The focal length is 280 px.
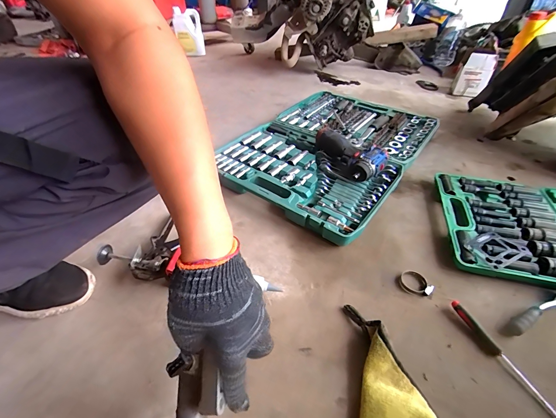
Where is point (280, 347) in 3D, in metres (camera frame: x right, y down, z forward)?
(0.003, 0.213, 0.430)

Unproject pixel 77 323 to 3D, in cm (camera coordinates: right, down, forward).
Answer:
(-33.0, 18.8, 45.9)

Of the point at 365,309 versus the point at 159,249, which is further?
the point at 159,249

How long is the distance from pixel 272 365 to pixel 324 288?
0.524ft

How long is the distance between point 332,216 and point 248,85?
96.8cm

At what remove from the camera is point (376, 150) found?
2.262ft

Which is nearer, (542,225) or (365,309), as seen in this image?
(365,309)

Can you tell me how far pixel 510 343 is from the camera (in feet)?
1.439

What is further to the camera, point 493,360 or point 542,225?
point 542,225

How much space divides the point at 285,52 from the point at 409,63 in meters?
0.636

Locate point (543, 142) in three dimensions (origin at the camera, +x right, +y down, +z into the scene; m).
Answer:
(0.864, -0.215, 0.909)

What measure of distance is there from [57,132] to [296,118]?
0.731 metres

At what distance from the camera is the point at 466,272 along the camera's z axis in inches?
21.06

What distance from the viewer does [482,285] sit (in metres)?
0.516

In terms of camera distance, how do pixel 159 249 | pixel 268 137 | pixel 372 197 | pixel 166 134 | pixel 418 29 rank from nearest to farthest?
pixel 166 134, pixel 159 249, pixel 372 197, pixel 268 137, pixel 418 29

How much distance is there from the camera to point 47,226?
378 millimetres

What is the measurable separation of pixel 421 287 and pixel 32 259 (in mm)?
638

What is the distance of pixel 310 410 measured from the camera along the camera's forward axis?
0.373 m

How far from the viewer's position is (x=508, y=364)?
1.339ft

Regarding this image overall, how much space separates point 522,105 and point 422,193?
0.376 m

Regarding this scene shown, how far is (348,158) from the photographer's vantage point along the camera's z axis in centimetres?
70.7

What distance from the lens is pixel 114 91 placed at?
272 mm

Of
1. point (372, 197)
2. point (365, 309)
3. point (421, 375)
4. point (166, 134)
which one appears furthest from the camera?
point (372, 197)
